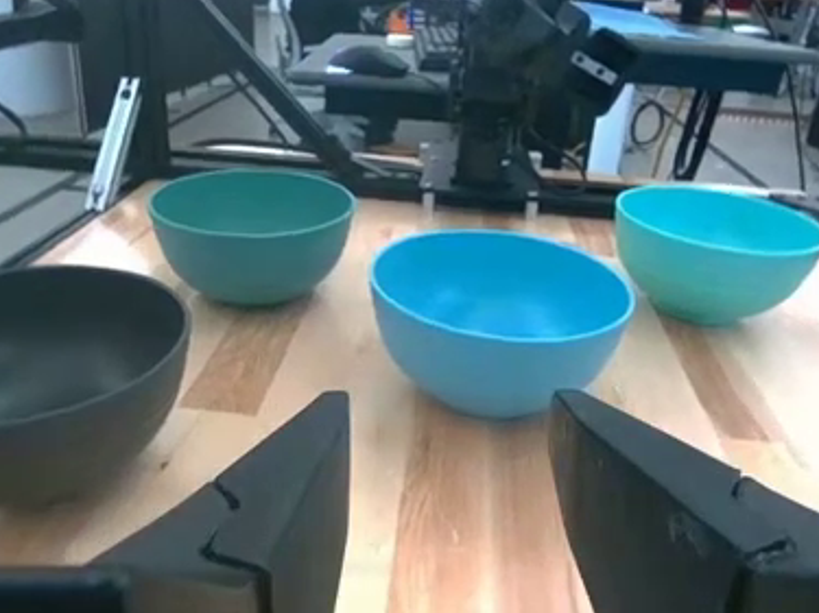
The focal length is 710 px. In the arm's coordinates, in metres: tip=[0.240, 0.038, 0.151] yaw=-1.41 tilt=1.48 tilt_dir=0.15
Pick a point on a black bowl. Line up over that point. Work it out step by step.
Black bowl: pixel (3, 380)
Where the gripper would land: below the picture
Gap right in the picture ≈ -0.193 m
Gap up in the picture ≈ 0.218 m
Picture right, in the arm's axes = (cos(yaw), sin(yaw)) = (cos(-1.41), sin(-1.41)) = (0.160, -0.987)
Picture up, in the arm's axes = (-sin(yaw), cos(yaw)) = (0.987, 0.160)
Move = gap right * picture right + gap up * picture up = -0.193 * (0.160, -0.987) + 0.218 * (0.987, 0.160) = (0.184, 0.225) m
Goal = tip + move = (0.240, 0.038) + (0.184, 0.225) = (0.424, 0.263) m
Distance to move = sqrt(0.184^2 + 0.225^2) = 0.291 m
Lined up before moving (within 0.02 m)? 0.291 >= 0.02, so no
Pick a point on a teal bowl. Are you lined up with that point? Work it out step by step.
Teal bowl: pixel (232, 238)
Where the gripper would land: below the picture
Gap right in the picture ≈ -0.096 m
Gap up in the picture ≈ 0.332 m
Picture right, in the arm's axes = (cos(yaw), sin(yaw)) = (cos(-1.41), sin(-1.41)) = (0.160, -0.987)
Picture up, in the arm's axes = (-sin(yaw), cos(yaw)) = (0.987, 0.160)
Move = gap right * picture right + gap up * picture up = -0.096 * (0.160, -0.987) + 0.332 * (0.987, 0.160) = (0.312, 0.148) m
Goal = tip + move = (0.240, 0.038) + (0.312, 0.148) = (0.552, 0.186) m
Distance to move = sqrt(0.312^2 + 0.148^2) = 0.345 m
Lined up (within 0.02 m)? 0.345 >= 0.02, so no
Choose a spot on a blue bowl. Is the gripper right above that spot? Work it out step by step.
Blue bowl: pixel (503, 310)
Where the gripper would land: below the picture
Gap right in the picture ≈ 0.085 m
Gap up in the picture ≈ 0.338 m
Picture right, in the arm's axes = (cos(yaw), sin(yaw)) = (cos(-1.41), sin(-1.41)) = (0.160, -0.987)
Picture up, in the arm's axes = (-sin(yaw), cos(yaw)) = (0.987, 0.160)
Move = gap right * picture right + gap up * picture up = 0.085 * (0.160, -0.987) + 0.338 * (0.987, 0.160) = (0.347, -0.030) m
Goal = tip + move = (0.240, 0.038) + (0.347, -0.030) = (0.587, 0.008) m
Distance to move = sqrt(0.347^2 + (-0.030)^2) = 0.348 m
Lined up (within 0.02 m)? 0.348 >= 0.02, so no
